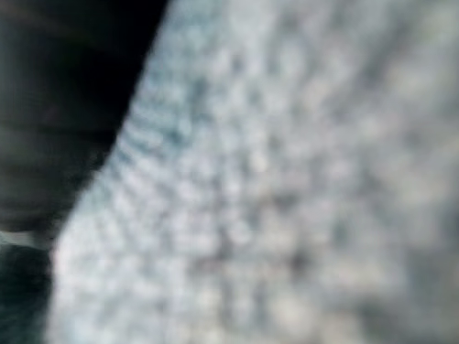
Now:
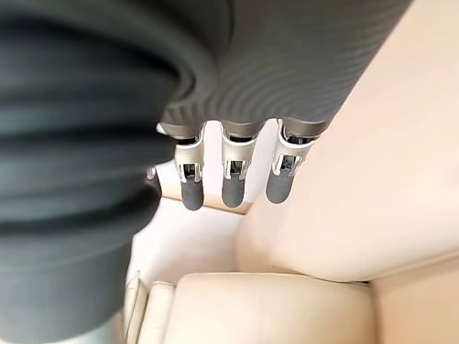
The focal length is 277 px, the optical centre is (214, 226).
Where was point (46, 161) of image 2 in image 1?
moved
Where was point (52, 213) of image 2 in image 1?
moved
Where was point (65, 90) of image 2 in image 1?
moved
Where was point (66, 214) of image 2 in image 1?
moved
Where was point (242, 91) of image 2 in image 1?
moved
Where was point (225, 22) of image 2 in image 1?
moved
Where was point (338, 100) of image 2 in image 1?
moved
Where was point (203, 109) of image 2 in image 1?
moved
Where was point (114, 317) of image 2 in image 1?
moved
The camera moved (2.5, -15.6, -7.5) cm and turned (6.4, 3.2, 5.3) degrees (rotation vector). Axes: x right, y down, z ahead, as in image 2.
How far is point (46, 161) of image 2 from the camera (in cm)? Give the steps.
Same point in image 1: it moved, so can't triangulate
Estimated depth ≈ 4.4 cm
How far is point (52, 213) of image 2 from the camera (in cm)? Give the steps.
Same point in image 1: it moved, so can't triangulate
Estimated depth ≈ 4.9 cm
